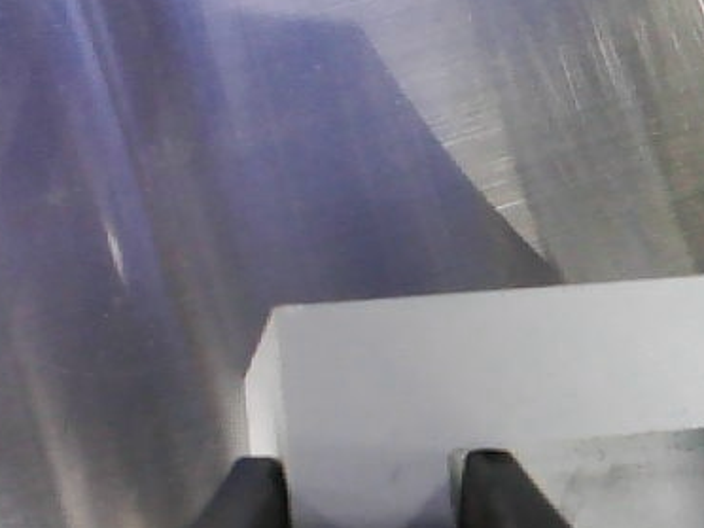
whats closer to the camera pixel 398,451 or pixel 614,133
pixel 398,451
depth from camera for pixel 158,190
8.0 inches
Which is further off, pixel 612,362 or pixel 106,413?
pixel 106,413
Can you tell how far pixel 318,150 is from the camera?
8.2 inches
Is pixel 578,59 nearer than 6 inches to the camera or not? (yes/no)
no
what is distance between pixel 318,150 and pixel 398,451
4.0 inches
